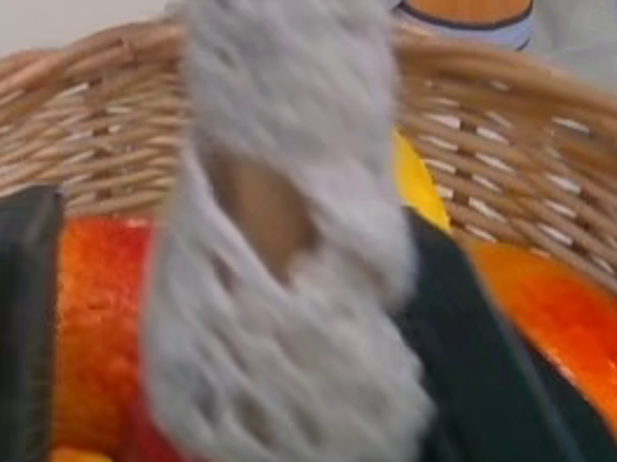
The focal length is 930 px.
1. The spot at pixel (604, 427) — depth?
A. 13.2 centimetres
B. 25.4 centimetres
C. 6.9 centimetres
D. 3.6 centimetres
C
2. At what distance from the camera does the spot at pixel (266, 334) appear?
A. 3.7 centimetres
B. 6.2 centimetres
B
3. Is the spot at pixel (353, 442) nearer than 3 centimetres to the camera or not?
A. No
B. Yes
A
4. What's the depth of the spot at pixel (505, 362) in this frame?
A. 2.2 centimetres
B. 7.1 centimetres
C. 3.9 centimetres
B
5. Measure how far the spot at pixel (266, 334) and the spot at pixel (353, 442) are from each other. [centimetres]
0.9 centimetres
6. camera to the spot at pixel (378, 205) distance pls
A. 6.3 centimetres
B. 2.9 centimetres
A
